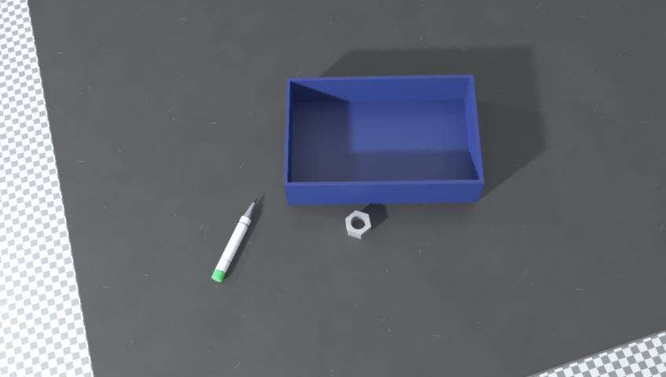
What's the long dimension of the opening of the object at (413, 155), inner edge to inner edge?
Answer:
0.206 m
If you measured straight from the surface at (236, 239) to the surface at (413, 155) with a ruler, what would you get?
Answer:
0.226 m
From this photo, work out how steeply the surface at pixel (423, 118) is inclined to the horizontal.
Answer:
0 deg
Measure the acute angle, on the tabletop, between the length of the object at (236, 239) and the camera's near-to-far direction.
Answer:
26 deg
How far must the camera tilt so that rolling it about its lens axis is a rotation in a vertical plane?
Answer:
66 deg
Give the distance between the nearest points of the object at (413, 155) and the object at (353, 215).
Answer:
0.014 m
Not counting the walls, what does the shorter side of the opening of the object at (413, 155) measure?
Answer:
0.129 m
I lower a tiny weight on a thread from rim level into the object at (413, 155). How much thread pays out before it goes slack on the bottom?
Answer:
0.047 m
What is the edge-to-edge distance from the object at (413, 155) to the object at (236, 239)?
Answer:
0.034 m
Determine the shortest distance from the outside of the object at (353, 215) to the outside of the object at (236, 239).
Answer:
0.104 m
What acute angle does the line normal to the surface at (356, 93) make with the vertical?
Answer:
90 deg
